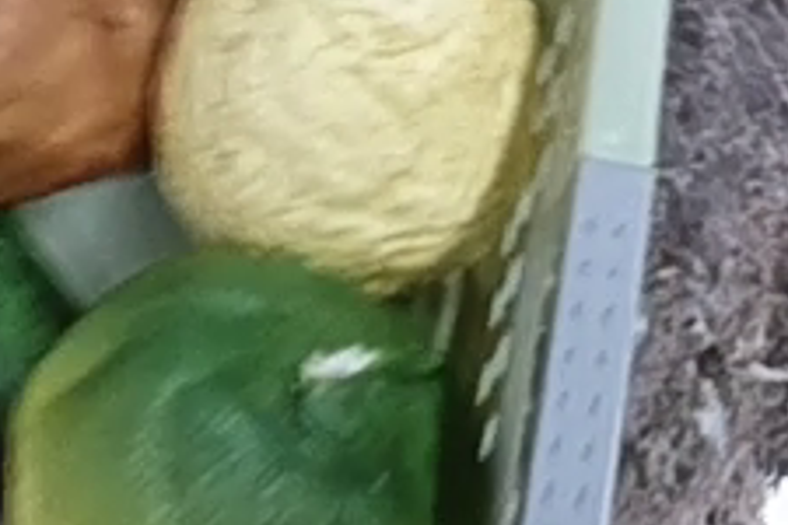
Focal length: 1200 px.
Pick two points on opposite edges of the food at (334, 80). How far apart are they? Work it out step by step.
Real size: about 6.2 cm
Endpoints: (172, 33), (525, 136)
Size in the image = sqrt((525 - 172)^2 + (136 - 33)^2) = 368 px
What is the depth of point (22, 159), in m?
0.194
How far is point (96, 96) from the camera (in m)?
0.197
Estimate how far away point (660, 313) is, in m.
0.253
